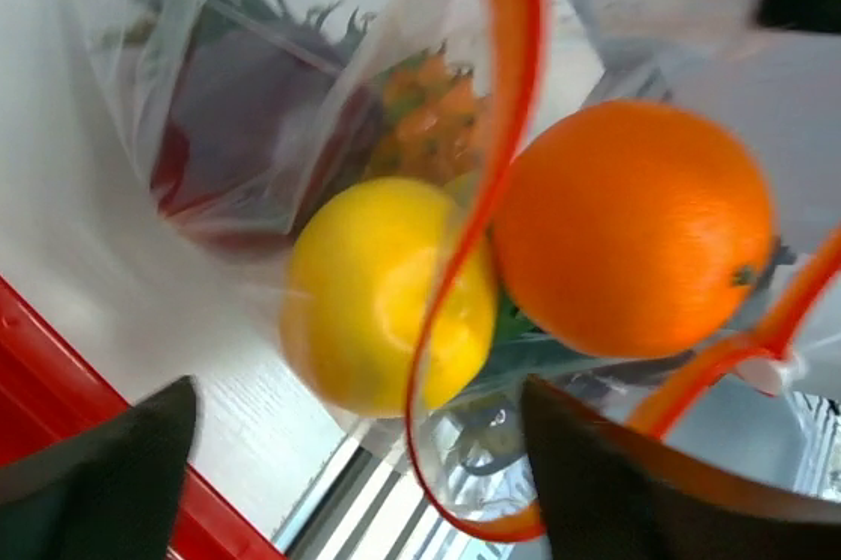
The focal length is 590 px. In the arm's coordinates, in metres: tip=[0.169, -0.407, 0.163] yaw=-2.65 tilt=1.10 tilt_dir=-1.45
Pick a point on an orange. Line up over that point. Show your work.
Orange: pixel (630, 231)
Going straight down, the gripper lands at: (165, 375)
Gap right in the picture ≈ 0.054 m
Gap up in the picture ≈ 0.036 m
Picture right, in the arm's axes = (cos(yaw), sin(yaw)) = (cos(-2.65), sin(-2.65)) = (-0.882, -0.472)
Picture up, in the arm's axes = (-sin(yaw), cos(yaw)) = (0.472, -0.882)
Move = gap right · picture right + gap up · picture up = 0.054 · (-0.882, -0.472) + 0.036 · (0.472, -0.882) = (-0.031, -0.057) m
New position = tip + move = (0.169, -0.407) + (-0.031, -0.057) = (0.138, -0.464) m
Length of the move = √((-0.031)² + (-0.057)²) = 0.065 m
Lined up before moving (within 0.02 m)? 0.065 ≥ 0.02, so no
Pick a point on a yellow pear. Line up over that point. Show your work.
Yellow pear: pixel (382, 298)
Going straight down, the gripper lands at: (165, 375)
Gap right in the picture ≈ 0.013 m
Gap up in the picture ≈ 0.022 m
Picture right, in the arm's axes = (cos(yaw), sin(yaw)) = (cos(-2.65), sin(-2.65)) = (-0.882, -0.472)
Picture up, in the arm's axes = (-sin(yaw), cos(yaw)) = (0.472, -0.882)
Move = gap right · picture right + gap up · picture up = 0.013 · (-0.882, -0.472) + 0.022 · (0.472, -0.882) = (-0.001, -0.026) m
New position = tip + move = (0.169, -0.407) + (-0.001, -0.026) = (0.168, -0.433) m
Length of the move = √((-0.001)² + (-0.026)²) = 0.026 m
Lined up before moving (within 0.02 m)? 0.026 ≥ 0.02, so no
